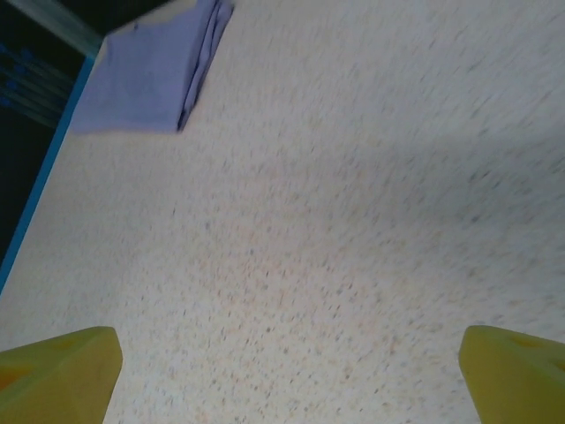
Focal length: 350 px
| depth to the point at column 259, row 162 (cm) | 36.3 |
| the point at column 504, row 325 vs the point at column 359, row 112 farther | point at column 359, row 112 |
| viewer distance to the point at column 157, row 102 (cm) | 48.8 |
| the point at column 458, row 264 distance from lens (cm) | 23.2 |
